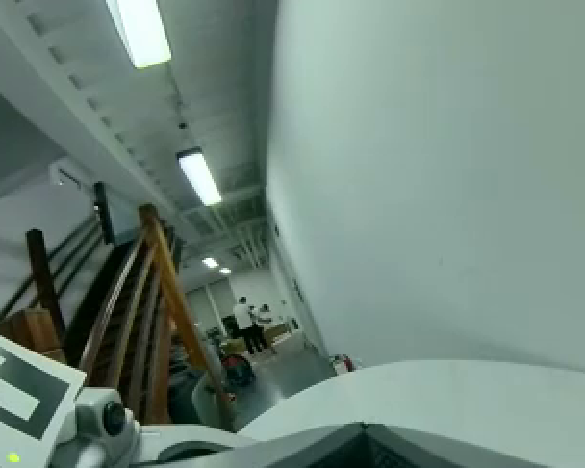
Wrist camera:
(1) what's the real distance the surface at (283,172) to the surface at (226,301)
Give it in m. Use a full sentence.
Solution: The estimated distance from the surface at (226,301) to the surface at (283,172) is 3.68 m.
(2) How far does the camera sit from the surface at (372,41)? Give it in m. Use a full sentence.
Solution: The estimated depth of the surface at (372,41) from the camera is 0.62 m.
(3) For this image, determine the depth of the surface at (226,301). Give it in m. Use a full sentence.
Solution: From the lens, the surface at (226,301) is about 5.24 m away.
(4) Answer this for the image: the surface at (183,222) closer to the camera than the surface at (283,172)?
Solution: no
